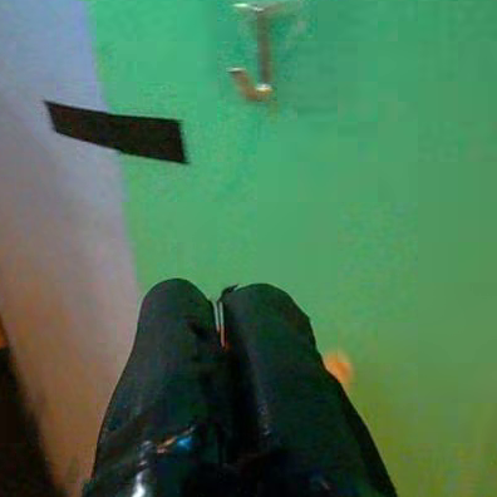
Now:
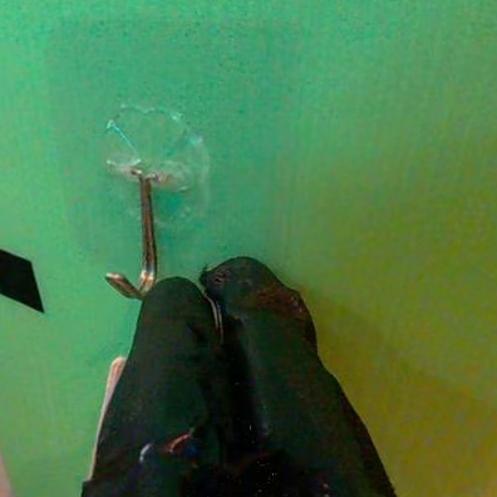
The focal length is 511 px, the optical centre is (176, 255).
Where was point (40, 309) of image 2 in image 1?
[184, 161]
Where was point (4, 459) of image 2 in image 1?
hidden
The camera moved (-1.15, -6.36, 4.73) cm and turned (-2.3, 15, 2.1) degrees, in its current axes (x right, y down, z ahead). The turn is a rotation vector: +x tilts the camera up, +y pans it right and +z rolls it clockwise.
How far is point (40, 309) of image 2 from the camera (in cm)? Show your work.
In image 1: (184, 161)
Lens distortion: small
With the camera's turn undone = (184, 161) rotated by (2.3, -15, -2.1) degrees = (43, 138)
Parallax in y = 138 − 309 = -171 px
Pixels from centre = 138 − 255 = -117 px
Depth = (focal length × move down − pixels from centre × move ahead) / parallax = (511 × (-6.36) − (-117) × 4.73) / (-171) = (-3249.96 − (-553.41)) / (-171) = -2696.55 / (-171) = 15.8 cm
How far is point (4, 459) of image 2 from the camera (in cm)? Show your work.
In image 1: hidden, so can't triangulate
Depth by eye ≈ 24.7 cm
